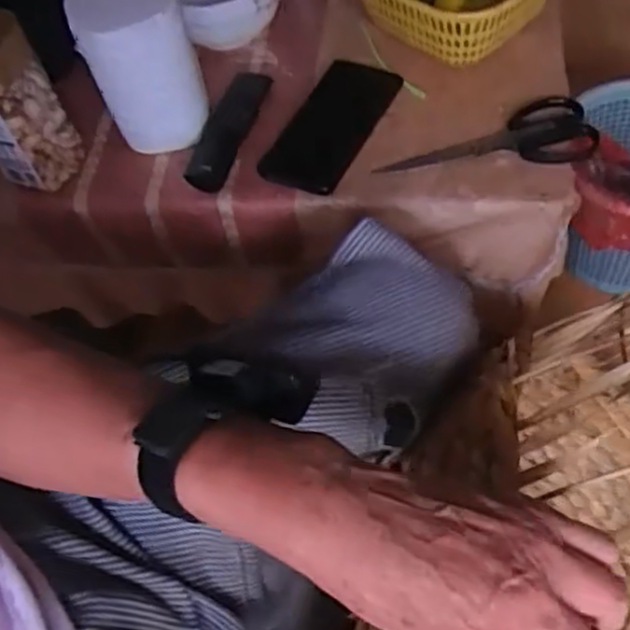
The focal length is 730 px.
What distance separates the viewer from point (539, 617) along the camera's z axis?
0.299 m

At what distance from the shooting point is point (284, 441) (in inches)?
13.61

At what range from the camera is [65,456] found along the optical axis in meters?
0.364

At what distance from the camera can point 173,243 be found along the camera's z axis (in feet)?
2.365

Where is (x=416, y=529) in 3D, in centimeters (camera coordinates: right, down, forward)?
(4.5, 9.5, 31.5)

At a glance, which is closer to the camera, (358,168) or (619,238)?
(358,168)

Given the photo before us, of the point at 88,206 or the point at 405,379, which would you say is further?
the point at 88,206

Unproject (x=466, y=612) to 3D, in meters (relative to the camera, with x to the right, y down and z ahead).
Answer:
(0.064, 0.126, 0.300)

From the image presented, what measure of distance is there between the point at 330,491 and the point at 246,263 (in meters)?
0.429

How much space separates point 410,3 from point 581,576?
0.536m

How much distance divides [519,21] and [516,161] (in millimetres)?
134

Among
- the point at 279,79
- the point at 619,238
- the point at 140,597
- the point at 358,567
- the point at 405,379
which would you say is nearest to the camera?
the point at 358,567

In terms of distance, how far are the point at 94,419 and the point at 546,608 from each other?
0.736 feet

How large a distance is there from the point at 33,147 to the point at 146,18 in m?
0.149

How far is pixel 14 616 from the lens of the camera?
35.6 cm

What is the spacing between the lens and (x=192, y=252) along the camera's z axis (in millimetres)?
729

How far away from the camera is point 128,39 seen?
0.618 meters

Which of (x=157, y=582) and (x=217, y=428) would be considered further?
(x=157, y=582)

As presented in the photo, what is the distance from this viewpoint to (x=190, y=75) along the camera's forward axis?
660 mm

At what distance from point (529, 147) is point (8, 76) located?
0.444 metres

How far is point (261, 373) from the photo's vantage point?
381 mm

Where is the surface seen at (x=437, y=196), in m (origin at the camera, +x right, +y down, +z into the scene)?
(0.108, -0.104, 0.646)

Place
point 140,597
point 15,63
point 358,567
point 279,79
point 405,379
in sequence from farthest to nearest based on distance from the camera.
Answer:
point 279,79, point 15,63, point 405,379, point 140,597, point 358,567
